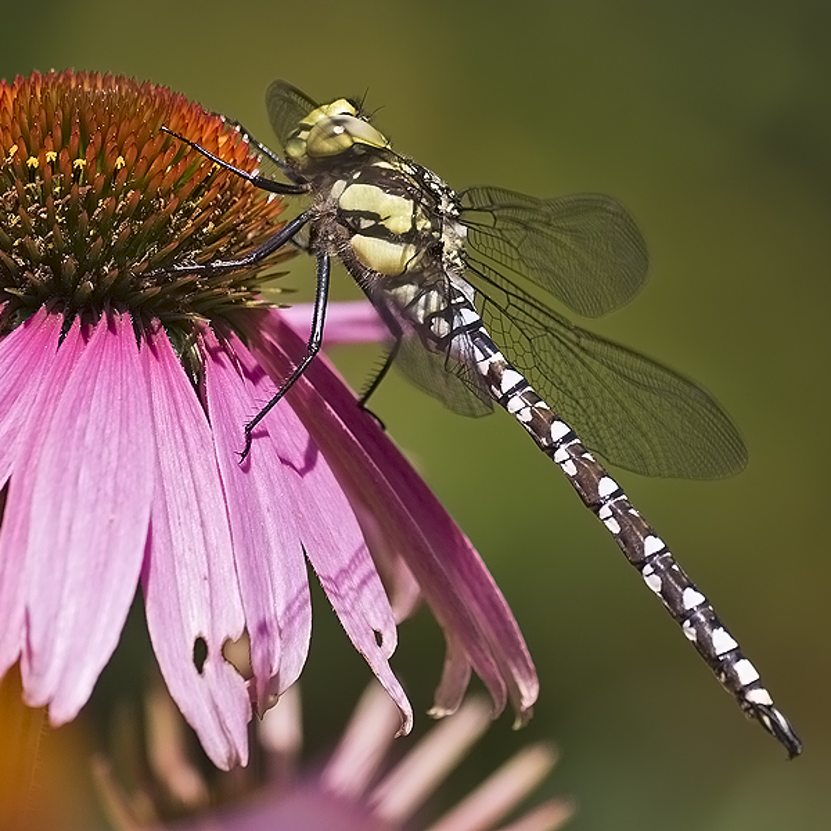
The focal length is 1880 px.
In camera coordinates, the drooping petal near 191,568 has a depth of 13.7 cm.
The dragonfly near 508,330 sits 19.1 cm from the camera.
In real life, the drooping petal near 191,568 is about 3.1 cm long.
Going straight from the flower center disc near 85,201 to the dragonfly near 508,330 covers 5.1 cm.
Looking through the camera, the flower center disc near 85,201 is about 15.8 cm away.
